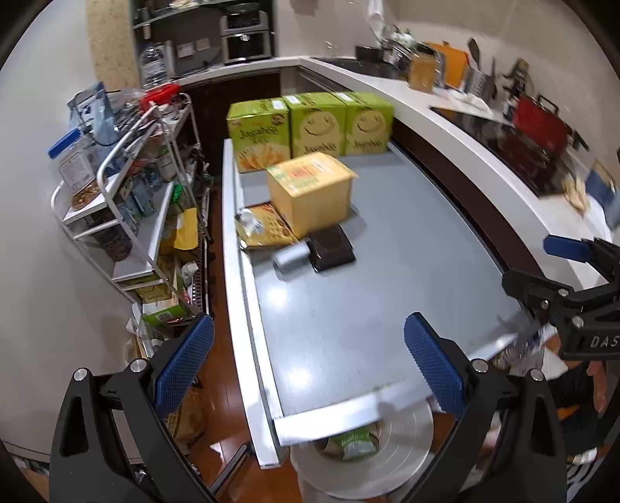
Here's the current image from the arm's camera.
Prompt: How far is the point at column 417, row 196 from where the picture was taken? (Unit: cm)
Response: ~37.7 cm.

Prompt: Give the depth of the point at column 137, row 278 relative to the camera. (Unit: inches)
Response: ~22.6 in.

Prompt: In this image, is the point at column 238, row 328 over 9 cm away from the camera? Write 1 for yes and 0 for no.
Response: 1

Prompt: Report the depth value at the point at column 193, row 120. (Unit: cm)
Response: ~106.3 cm.

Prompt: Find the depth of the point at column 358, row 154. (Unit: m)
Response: ~0.454 m.

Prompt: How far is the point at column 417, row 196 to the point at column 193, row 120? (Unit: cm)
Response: ~124.5 cm.

